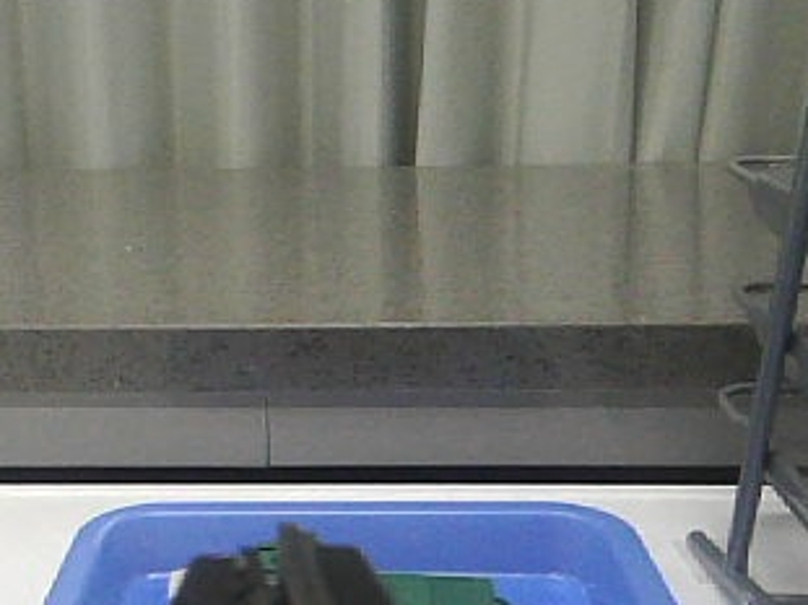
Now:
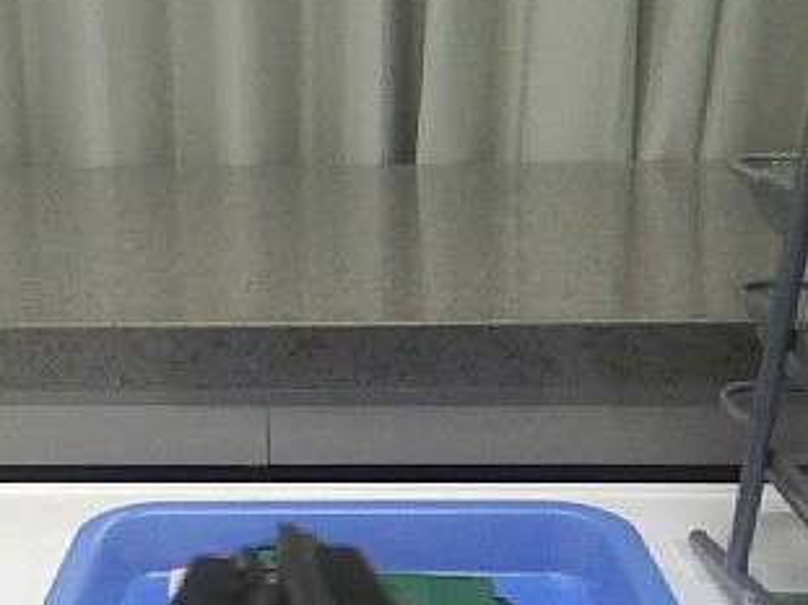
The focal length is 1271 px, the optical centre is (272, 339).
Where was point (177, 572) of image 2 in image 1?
[178, 573]
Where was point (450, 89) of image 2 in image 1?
[450, 92]
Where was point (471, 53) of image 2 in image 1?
[470, 55]
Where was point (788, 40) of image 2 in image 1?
[787, 43]
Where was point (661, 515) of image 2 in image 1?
[659, 516]
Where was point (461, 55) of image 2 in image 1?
[460, 58]
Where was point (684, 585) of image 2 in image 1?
[683, 586]
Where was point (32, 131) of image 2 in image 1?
[32, 133]
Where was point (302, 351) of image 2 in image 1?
[302, 353]
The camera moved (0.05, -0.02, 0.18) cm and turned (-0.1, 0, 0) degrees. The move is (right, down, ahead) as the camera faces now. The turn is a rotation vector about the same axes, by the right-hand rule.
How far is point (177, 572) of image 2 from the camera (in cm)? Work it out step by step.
Same point in image 1: (178, 573)
Lens distortion: small
Corrected for the turn = (178, 573) rotated by (0.1, 0, 0) degrees = (178, 571)
Parallax in x = 178 - 177 = 1 px, too small to triangulate
Estimated depth: about 62.8 cm
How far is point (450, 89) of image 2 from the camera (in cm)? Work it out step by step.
Same point in image 1: (450, 92)
Lens distortion: small
Corrected for the turn = (450, 92) rotated by (0.1, 0, 0) degrees = (450, 90)
Parallax in y = 90 - 89 = 1 px, too small to triangulate
Estimated depth: about 120.7 cm
